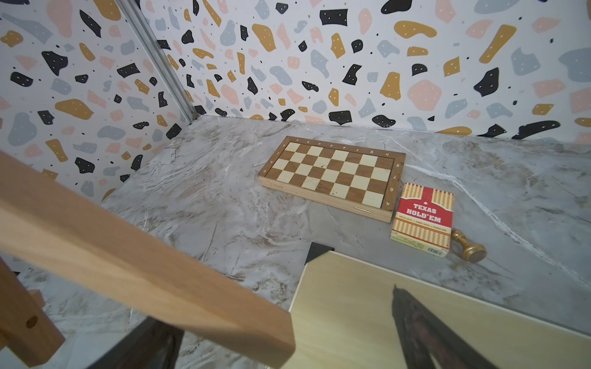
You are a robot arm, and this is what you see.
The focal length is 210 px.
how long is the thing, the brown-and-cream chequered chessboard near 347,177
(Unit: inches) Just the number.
9.3

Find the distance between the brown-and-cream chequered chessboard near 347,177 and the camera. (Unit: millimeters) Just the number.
345

